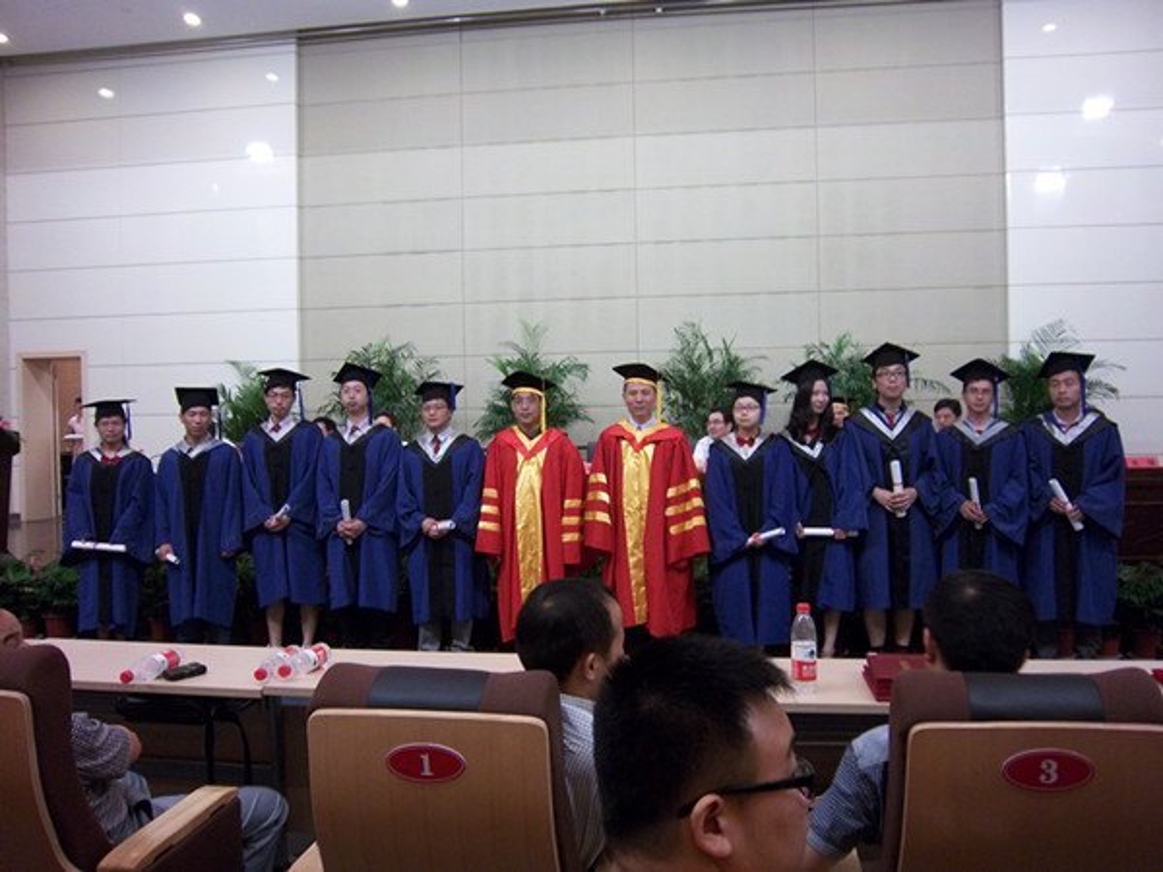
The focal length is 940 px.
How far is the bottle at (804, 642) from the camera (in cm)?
248.0
